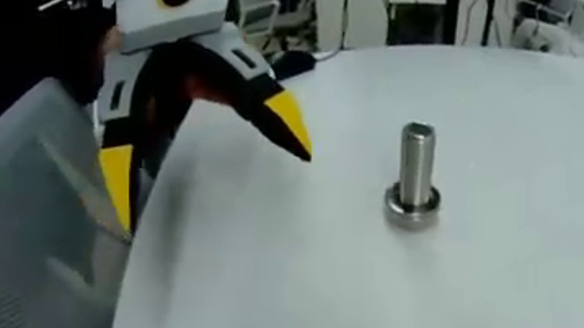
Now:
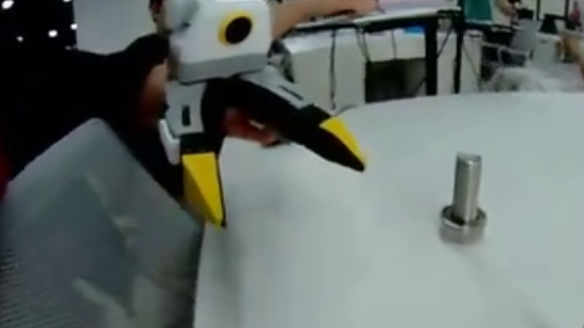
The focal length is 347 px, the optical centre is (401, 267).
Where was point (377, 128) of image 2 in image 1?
[364, 77]
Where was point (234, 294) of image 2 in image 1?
[158, 266]
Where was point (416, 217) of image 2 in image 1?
[363, 193]
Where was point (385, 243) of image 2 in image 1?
[320, 221]
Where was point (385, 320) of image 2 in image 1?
[291, 321]
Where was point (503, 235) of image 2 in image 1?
[463, 226]
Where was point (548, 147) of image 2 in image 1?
[555, 120]
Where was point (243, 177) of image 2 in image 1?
[208, 125]
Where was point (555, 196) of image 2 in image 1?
[545, 182]
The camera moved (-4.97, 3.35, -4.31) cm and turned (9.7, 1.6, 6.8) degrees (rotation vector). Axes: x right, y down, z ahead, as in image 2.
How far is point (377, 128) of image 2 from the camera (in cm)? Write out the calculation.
Same point in image 1: (364, 77)
Lens distortion: too large to triangulate
Depth ≈ 47.5 cm
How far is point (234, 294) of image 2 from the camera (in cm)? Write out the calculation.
Same point in image 1: (158, 266)
Lens distortion: too large to triangulate
Depth ≈ 23.6 cm
